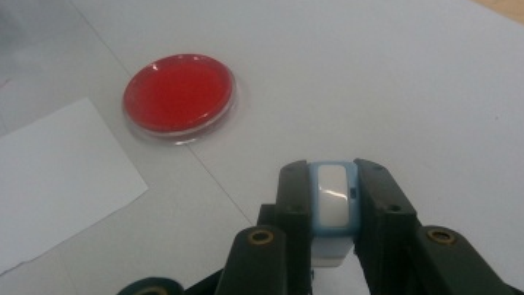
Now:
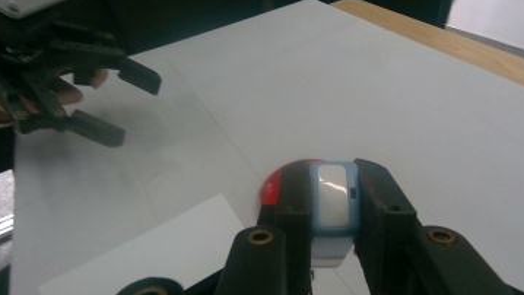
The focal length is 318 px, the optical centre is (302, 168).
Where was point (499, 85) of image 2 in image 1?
out of view
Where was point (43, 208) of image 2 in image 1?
out of view
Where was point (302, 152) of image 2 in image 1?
[185, 50]
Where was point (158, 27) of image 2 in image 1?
out of view
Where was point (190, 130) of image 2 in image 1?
[54, 30]
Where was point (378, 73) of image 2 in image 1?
out of view
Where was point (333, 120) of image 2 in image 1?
[224, 16]
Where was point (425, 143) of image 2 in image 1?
[318, 38]
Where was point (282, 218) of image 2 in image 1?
on the gripper
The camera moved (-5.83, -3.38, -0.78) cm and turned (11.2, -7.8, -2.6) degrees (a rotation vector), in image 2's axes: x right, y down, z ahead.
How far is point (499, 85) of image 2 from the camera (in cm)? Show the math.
In image 1: out of view, so can't triangulate
Depth ~ 35.0 cm
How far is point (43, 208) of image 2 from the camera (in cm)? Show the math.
In image 1: out of view, so can't triangulate
Depth ~ 28.2 cm
